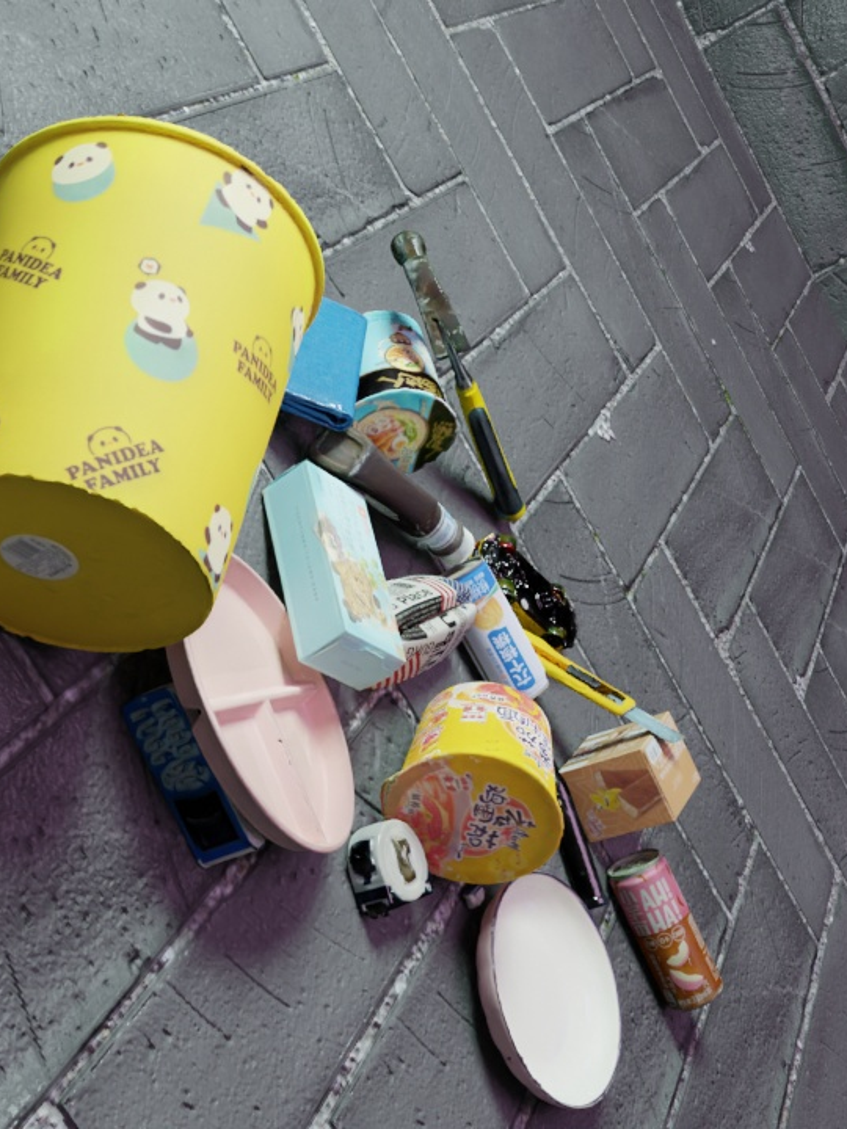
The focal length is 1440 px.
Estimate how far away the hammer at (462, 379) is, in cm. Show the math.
Opposite edges: (403, 230), (520, 521)
Actual size across the view ≈ 29.1 cm
Size in the image = √((520 - 403)² + (521 - 230)²) = 314 px
Depth = focal length · actual size / size in the image = 1440 · 29.1 / 314 = 133.5 cm
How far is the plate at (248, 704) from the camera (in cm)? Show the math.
Opposite edges: (208, 617), (338, 848)
Actual size across the view ≈ 18.4 cm
Size in the image = √((338 - 208)² + (848 - 617)²) = 265 px
Depth = focal length · actual size / size in the image = 1440 · 18.4 / 265 = 100.0 cm
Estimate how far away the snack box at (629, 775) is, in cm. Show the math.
Opposite edges: (575, 805), (692, 757)
Actual size across the view ≈ 12.1 cm
Size in the image = √((692 - 575)² + (805 - 757)²) = 126 px
Depth = focal length · actual size / size in the image = 1440 · 12.1 / 126 = 138.3 cm
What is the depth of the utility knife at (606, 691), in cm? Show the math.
Opposite edges: (529, 640), (682, 740)
Actual size across the view ≈ 17.2 cm
Size in the image = √((682 - 529)² + (740 - 640)²) = 183 px
Depth = focal length · actual size / size in the image = 1440 · 17.2 / 183 = 135.3 cm
